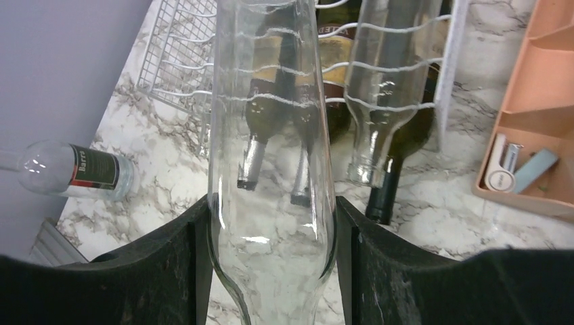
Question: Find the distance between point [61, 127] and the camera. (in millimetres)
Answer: About 650 millimetres.

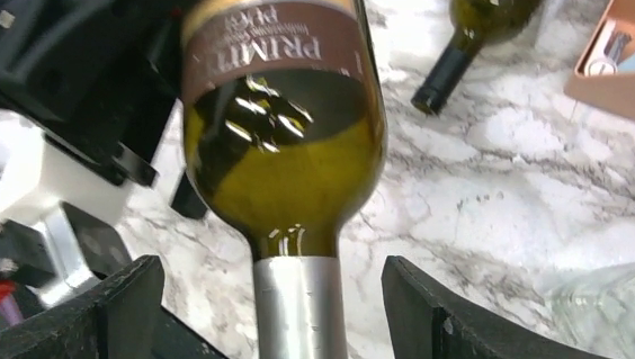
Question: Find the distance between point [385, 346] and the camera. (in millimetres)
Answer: About 450 millimetres.

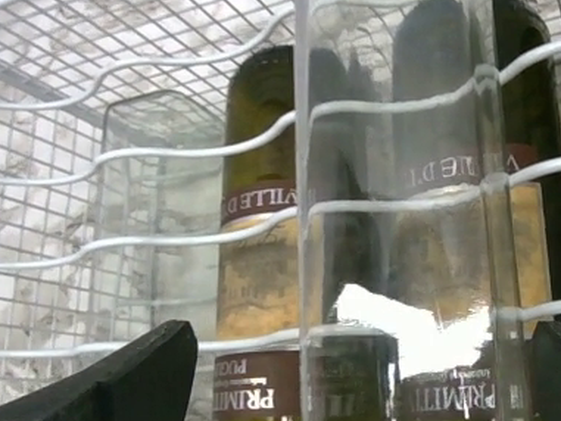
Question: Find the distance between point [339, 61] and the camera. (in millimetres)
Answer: About 214 millimetres.

